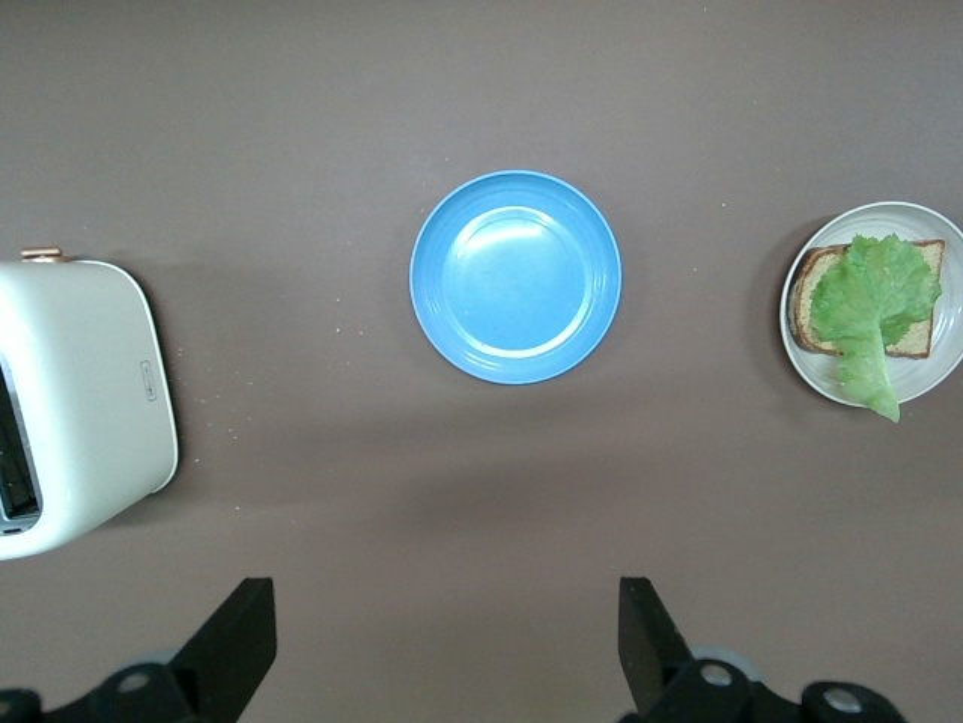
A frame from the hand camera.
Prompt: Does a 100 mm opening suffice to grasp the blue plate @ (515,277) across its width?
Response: No.

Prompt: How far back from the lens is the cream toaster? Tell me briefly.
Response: In this image, the depth of the cream toaster is roughly 438 mm.

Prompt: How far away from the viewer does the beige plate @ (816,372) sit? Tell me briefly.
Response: From the viewpoint of this photo, the beige plate @ (816,372) is 579 mm away.

